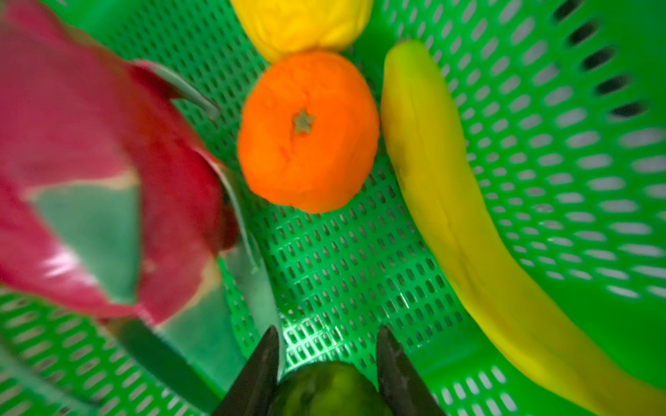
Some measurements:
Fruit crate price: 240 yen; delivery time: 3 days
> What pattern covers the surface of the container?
Rows of small slotted holes
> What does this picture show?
A robot gripper's view into a green plastic basket holding several fruits, including a dragon fruit, an orange citrus-like fruit and a banana.
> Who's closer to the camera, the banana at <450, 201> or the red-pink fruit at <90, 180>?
the red-pink fruit
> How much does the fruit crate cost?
The fruit crate costs 240 yen.
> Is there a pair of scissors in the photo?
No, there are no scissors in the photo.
